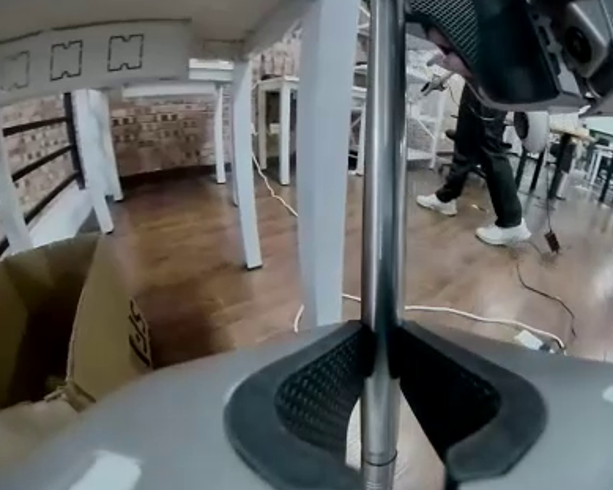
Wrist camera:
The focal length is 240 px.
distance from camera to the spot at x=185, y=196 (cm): 149.7
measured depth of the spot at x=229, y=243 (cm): 103.1
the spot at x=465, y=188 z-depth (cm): 171.2
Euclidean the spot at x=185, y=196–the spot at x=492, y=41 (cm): 167.8
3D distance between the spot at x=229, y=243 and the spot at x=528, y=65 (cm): 106.2
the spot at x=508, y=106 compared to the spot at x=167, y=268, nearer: spot at x=508, y=106
